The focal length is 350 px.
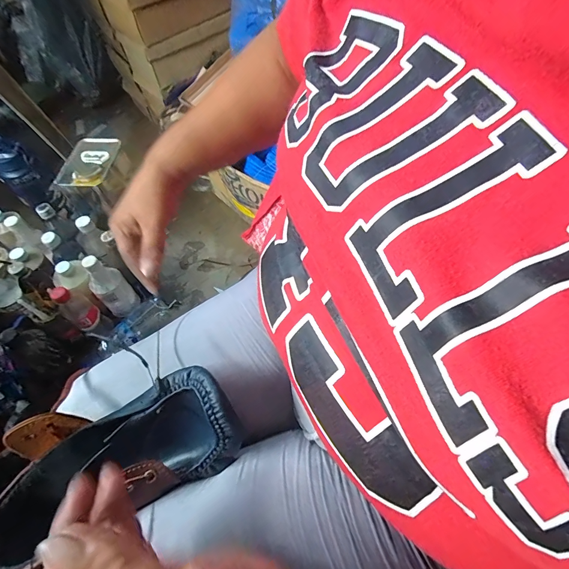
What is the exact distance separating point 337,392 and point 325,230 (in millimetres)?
91

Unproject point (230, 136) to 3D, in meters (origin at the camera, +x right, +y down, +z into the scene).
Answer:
(-0.058, -0.158, 0.374)

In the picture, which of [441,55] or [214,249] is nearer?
[441,55]

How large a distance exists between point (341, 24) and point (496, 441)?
0.202m

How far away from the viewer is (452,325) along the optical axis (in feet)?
0.391

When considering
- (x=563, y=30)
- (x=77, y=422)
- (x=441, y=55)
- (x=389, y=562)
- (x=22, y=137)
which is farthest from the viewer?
(x=22, y=137)

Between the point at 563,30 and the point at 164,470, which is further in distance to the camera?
the point at 164,470

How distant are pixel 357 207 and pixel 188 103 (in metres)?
1.007

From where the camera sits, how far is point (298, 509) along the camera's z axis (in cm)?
24.3

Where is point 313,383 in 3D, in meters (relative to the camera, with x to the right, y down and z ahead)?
(0.017, 0.059, 0.208)

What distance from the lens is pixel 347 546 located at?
0.225 meters

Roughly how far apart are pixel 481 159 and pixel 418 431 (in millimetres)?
107

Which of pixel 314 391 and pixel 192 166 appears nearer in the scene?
pixel 314 391

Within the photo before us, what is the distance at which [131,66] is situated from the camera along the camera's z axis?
38.93 inches

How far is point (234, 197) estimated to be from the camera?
87.0 cm

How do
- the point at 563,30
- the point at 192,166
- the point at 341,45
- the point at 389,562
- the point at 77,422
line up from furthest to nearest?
the point at 192,166 → the point at 77,422 → the point at 389,562 → the point at 341,45 → the point at 563,30

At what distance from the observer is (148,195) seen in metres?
0.364

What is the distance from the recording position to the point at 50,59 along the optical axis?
1220 mm

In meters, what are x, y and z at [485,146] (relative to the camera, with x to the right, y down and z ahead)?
(0.076, -0.052, 0.133)

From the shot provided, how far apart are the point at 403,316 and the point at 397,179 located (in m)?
0.057

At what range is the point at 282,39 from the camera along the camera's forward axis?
0.978ft

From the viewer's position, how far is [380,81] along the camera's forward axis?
0.160 metres

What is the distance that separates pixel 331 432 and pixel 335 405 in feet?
0.057
